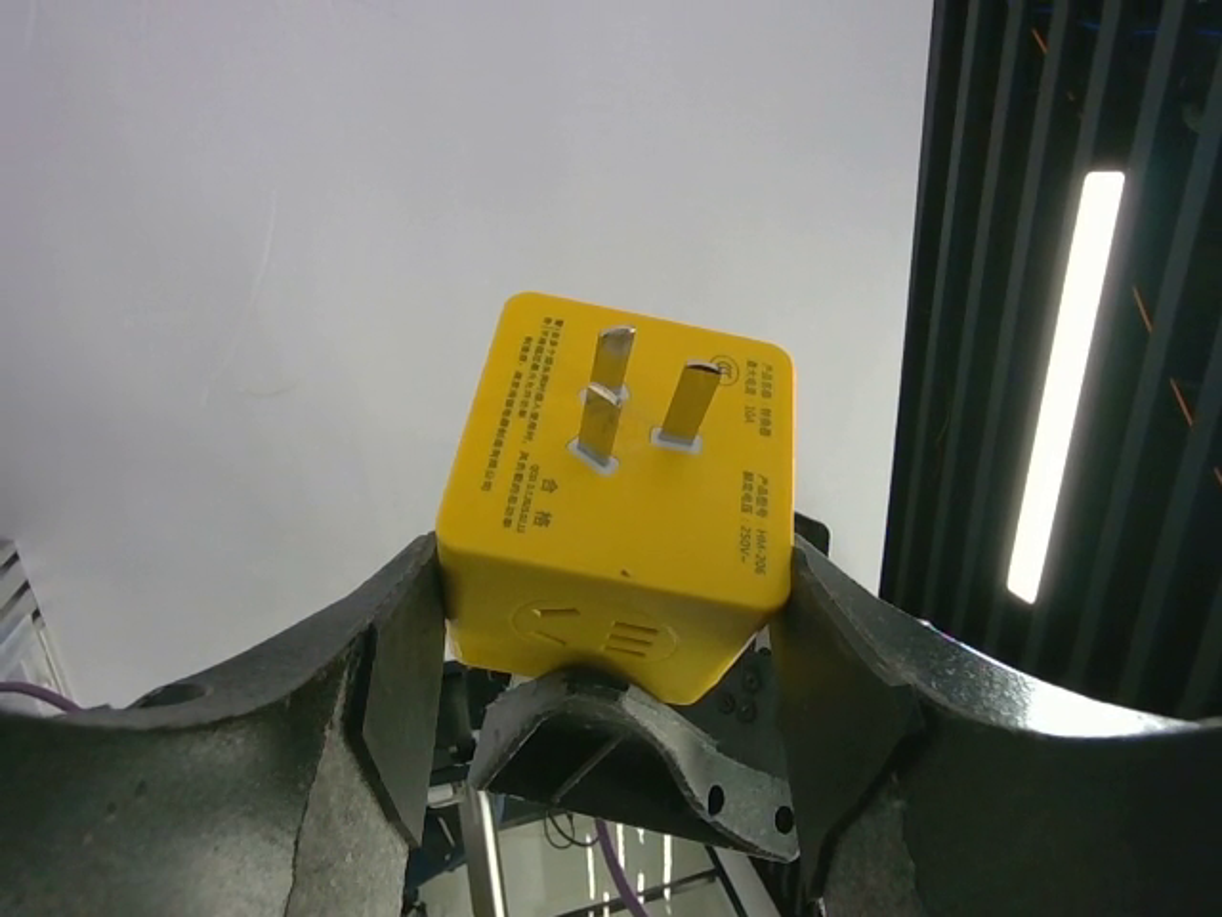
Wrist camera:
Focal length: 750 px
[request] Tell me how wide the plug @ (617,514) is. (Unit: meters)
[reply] 0.058 m.
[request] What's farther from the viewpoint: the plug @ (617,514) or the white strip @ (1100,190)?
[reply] The white strip.
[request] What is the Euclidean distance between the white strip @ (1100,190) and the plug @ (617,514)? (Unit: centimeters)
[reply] 226.0 cm.
